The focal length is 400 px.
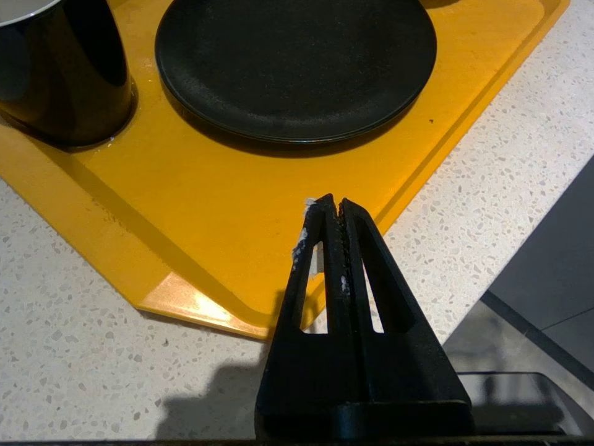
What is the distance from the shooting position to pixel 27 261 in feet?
0.78

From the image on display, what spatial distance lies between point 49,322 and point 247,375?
0.11 metres

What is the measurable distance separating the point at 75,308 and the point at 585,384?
1190 millimetres

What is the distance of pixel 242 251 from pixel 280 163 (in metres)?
0.07

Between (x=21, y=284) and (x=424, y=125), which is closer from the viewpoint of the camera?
(x=21, y=284)

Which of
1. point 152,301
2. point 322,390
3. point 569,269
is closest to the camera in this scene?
point 322,390

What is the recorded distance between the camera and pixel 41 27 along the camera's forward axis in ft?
0.62

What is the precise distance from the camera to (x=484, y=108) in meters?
0.28

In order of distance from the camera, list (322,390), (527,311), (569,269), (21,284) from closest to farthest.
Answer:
(322,390), (21,284), (569,269), (527,311)

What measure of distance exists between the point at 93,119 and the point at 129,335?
13.8 cm

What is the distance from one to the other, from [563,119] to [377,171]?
0.482 ft

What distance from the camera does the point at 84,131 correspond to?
26.0 cm

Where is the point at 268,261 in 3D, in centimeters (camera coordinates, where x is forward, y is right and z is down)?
(24.0, -1.7, 2.3)

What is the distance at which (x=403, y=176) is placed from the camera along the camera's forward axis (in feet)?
0.87

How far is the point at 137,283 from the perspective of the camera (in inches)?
8.11

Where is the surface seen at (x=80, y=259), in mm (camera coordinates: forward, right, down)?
(238, -128, 22)

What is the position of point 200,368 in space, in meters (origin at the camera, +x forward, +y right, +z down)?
(0.210, -0.051, 0.076)

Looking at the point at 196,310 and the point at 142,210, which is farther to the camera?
the point at 142,210

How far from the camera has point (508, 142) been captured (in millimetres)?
279

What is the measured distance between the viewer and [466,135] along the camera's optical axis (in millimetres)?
282

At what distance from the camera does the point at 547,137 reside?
0.28 meters

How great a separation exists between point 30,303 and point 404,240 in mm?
220

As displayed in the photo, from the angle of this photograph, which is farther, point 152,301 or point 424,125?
point 424,125
